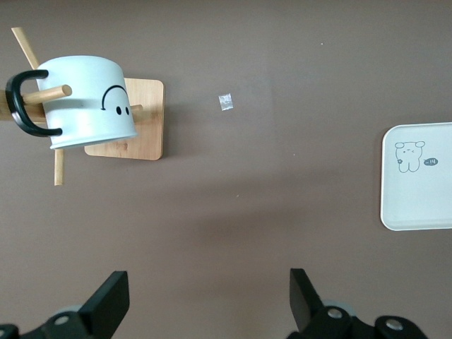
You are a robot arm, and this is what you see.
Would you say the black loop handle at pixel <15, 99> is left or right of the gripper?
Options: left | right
left

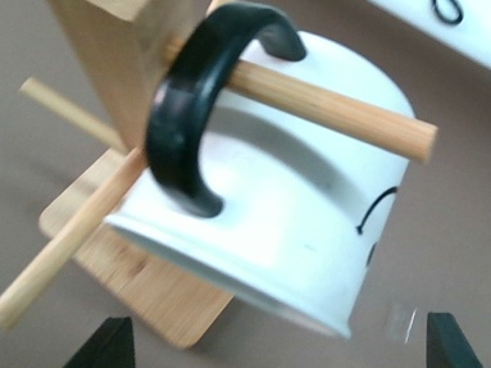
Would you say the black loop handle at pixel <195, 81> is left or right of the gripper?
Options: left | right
left

